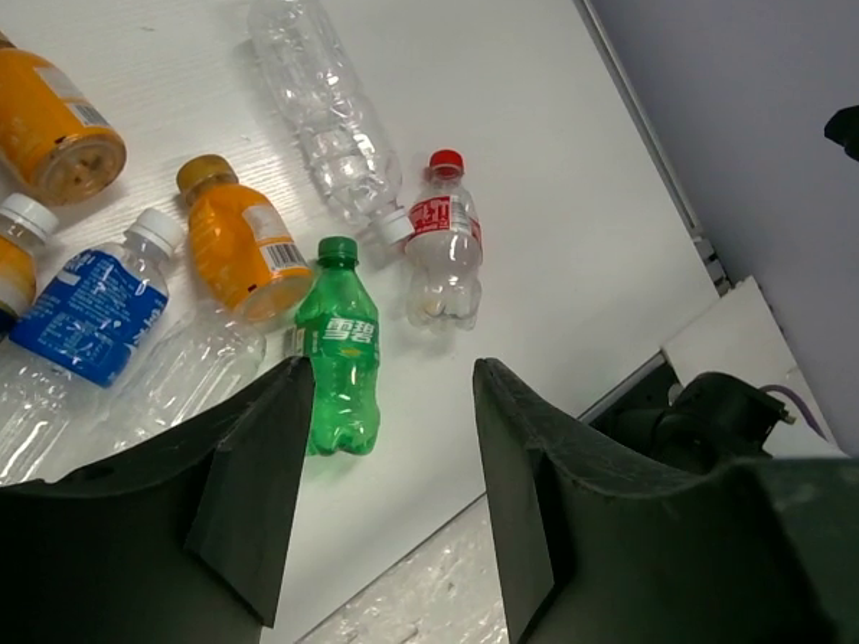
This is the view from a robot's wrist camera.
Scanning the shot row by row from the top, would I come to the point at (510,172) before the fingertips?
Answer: yes
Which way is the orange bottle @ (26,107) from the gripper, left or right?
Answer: left
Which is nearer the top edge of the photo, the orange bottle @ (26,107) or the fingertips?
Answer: the orange bottle @ (26,107)
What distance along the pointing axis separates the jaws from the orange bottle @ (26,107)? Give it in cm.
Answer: 21.1
